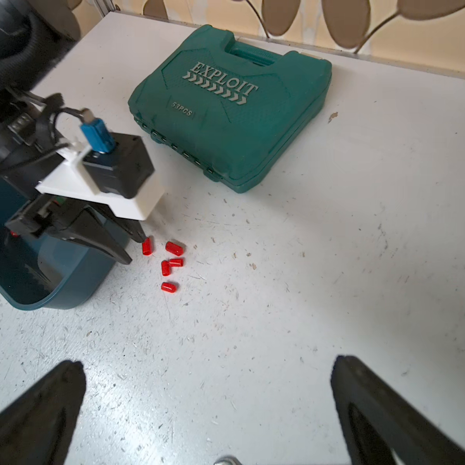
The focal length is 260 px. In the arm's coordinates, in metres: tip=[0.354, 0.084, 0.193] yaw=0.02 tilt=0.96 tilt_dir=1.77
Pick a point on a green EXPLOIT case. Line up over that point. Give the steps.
Green EXPLOIT case: pixel (228, 100)
Where the gripper would land: (252, 374)
Error right in the picture: about 0.000 m
Error up in the picture: about 0.295 m
Picture right, in the arm's axes = (cos(yaw), sin(yaw)) = (cos(0.02), sin(0.02)) = (1.000, 0.020)
Picture up, in the arm's axes = (-sin(yaw), cos(yaw)) = (-0.020, 1.000)
Move = error right * picture right + error up * picture up = 0.000 * (1.000, 0.020) + 0.295 * (-0.020, 1.000) = (-0.006, 0.295) m
Target = tip + move = (0.354, 0.084) + (-0.006, 0.295) = (0.348, 0.379) m
Distance to move = sqrt((-0.006)^2 + 0.295^2) = 0.295 m
Lined up before moving (within 0.02 m)? 0.295 >= 0.02, so no
